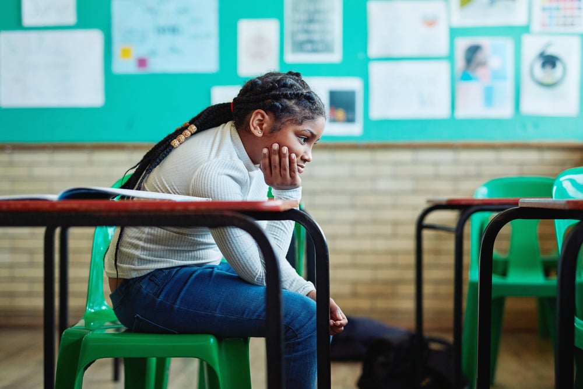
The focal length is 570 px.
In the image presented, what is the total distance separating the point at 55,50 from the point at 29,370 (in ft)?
5.62

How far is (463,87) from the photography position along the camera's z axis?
300 centimetres

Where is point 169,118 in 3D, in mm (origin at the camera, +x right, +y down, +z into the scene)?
(-663, -411, 3102)

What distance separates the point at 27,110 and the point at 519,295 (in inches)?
105

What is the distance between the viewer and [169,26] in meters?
3.08

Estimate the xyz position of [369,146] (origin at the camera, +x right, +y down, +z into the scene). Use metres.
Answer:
(0.42, -0.26, 3.06)

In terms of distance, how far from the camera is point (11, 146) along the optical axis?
3166 millimetres

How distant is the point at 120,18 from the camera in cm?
310

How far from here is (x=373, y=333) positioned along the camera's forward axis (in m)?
2.69

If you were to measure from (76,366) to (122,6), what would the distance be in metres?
2.36

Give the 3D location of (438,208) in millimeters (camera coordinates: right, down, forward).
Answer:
(542, 52, 2113)

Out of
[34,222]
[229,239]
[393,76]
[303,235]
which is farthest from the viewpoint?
[393,76]

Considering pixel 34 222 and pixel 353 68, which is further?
pixel 353 68

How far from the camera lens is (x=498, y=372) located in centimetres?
236

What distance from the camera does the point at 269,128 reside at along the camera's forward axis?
1.34 metres

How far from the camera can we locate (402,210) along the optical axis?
10.1 ft

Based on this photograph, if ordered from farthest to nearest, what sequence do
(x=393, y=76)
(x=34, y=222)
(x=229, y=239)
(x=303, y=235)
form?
(x=393, y=76)
(x=303, y=235)
(x=229, y=239)
(x=34, y=222)

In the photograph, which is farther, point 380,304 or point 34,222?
point 380,304

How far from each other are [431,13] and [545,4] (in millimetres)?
582

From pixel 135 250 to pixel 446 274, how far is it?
7.27 feet

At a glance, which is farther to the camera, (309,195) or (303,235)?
(309,195)

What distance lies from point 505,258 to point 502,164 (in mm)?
605

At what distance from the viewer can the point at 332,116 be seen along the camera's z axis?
305 cm
